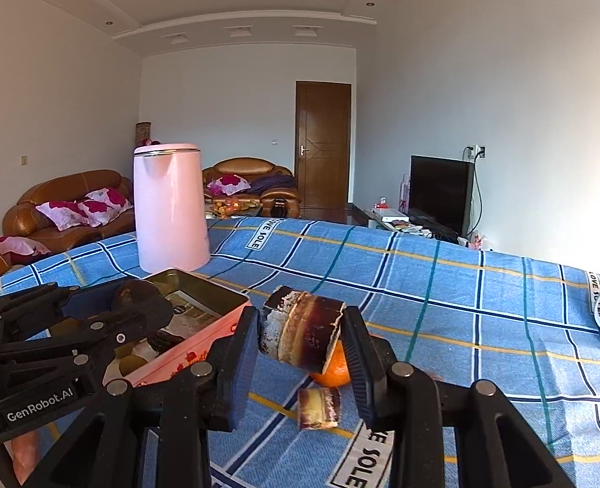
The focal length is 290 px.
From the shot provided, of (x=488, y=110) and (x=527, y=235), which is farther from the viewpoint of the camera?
(x=488, y=110)

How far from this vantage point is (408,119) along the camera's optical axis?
2.420 metres

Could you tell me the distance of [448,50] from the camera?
154.9 centimetres

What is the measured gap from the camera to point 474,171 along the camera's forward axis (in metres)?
1.482

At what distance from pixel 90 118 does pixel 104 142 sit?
43.9cm

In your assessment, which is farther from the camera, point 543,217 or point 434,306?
point 543,217

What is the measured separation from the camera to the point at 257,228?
0.557 meters

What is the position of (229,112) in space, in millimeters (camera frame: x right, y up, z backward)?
(-1093, 2037, -4034)

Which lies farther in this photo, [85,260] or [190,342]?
[85,260]

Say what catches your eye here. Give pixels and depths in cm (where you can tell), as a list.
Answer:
- desk (458,301): 35.1 cm
- pale node band (287,328)

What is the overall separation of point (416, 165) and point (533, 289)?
1886 mm

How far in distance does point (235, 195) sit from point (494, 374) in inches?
135.30

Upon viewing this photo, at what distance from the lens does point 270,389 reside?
0.746ft

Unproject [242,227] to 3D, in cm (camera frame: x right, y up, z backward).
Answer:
(-11.7, 3.2, -57.4)

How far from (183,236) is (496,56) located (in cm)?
181.5

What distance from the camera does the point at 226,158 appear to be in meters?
4.229

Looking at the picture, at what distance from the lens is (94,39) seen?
89.79 inches

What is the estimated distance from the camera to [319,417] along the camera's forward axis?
0.578 ft
